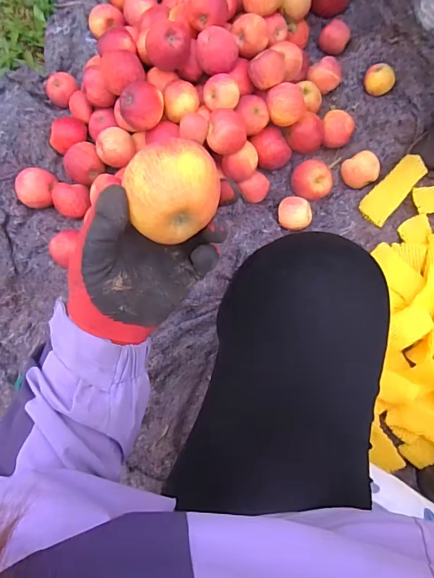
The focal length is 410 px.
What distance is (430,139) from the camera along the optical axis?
899 millimetres

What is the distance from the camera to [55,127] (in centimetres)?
89.4

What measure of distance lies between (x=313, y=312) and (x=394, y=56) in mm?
802

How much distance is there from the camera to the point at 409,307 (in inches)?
31.34

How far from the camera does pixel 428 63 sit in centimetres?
92.2

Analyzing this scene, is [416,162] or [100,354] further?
[416,162]

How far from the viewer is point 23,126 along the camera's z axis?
899mm

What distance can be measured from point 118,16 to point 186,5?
0.21 metres

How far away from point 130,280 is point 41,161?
721 millimetres

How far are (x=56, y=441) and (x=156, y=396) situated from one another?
554 millimetres

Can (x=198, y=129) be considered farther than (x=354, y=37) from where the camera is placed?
No

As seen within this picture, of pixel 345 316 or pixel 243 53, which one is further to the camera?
pixel 243 53

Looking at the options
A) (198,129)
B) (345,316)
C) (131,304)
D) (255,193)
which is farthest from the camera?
(255,193)

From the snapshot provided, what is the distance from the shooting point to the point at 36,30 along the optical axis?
99.6cm

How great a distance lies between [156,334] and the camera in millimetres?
881

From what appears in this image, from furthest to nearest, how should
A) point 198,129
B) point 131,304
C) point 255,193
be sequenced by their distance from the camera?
point 255,193 > point 198,129 > point 131,304

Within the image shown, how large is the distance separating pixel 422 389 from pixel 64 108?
0.98 metres

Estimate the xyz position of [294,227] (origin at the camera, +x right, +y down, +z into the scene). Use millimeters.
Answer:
(166, -132, 878)

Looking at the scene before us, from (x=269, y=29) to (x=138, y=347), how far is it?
0.78 m

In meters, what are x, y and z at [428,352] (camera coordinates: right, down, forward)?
(0.399, 0.120, 0.780)

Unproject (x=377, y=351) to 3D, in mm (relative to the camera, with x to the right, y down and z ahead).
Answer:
(166, 65, 428)

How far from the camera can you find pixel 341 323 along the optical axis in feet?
1.41

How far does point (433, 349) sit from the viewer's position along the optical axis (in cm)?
77.7
